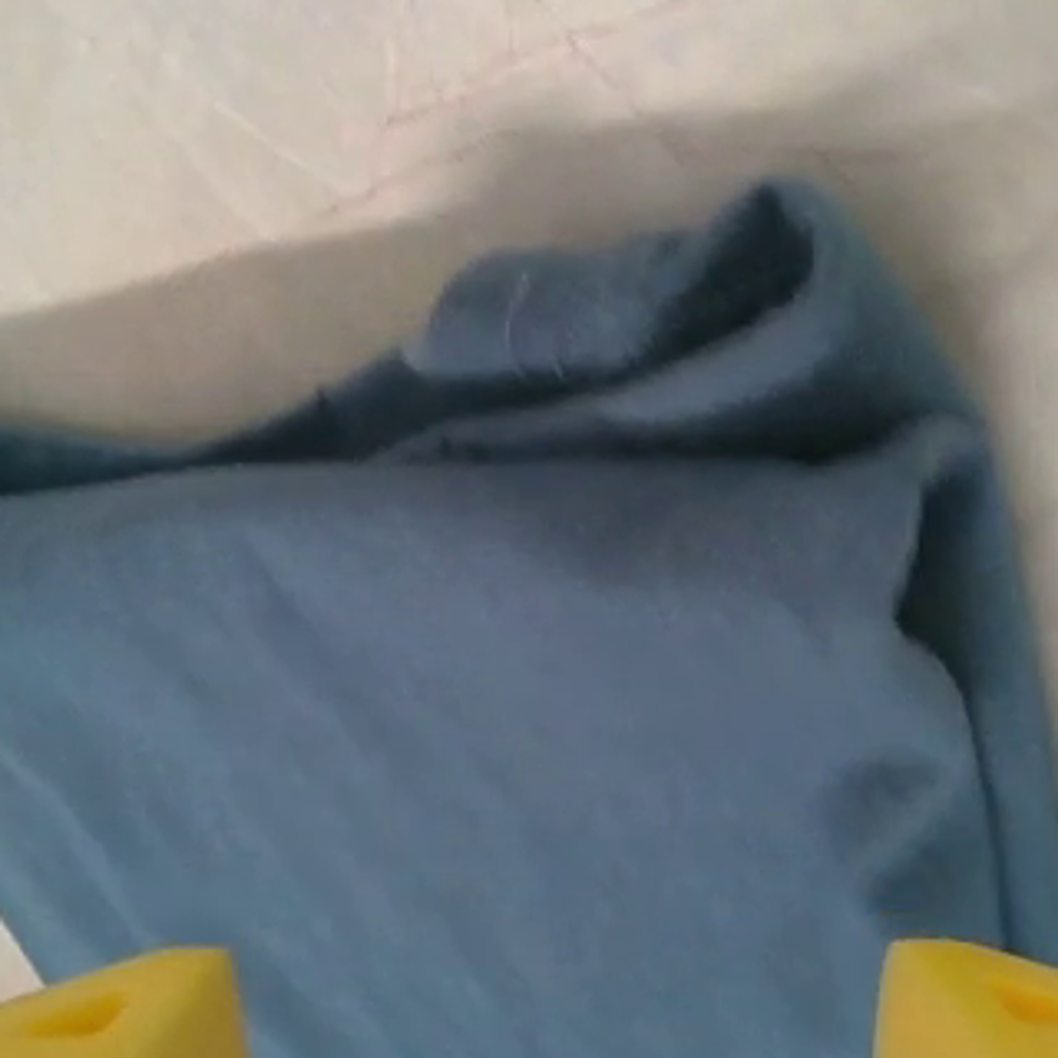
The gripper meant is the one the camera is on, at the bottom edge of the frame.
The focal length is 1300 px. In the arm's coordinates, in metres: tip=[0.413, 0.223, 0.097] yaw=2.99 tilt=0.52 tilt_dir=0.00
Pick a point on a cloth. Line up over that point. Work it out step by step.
Cloth: pixel (649, 484)
Where the gripper would land: (811, 629)
Error right in the picture ≈ -0.021 m
Error up in the picture ≈ 0.008 m
Picture right, in the arm's axes = (cos(yaw), sin(yaw)) = (cos(2.99), sin(2.99)) = (-0.989, 0.151)
Picture up, in the arm's axes = (-sin(yaw), cos(yaw)) = (-0.151, -0.989)
Move = error right × picture right + error up × picture up = -0.021 × (-0.989, 0.151) + 0.008 × (-0.151, -0.989) = (0.020, -0.011) m
New position = tip + move = (0.413, 0.223) + (0.020, -0.011) = (0.433, 0.212) m
Distance to move = √(0.020² + (-0.011)²) = 0.023 m
Lined up before the move (within 0.02 m)? 0.023 ≥ 0.02, so no
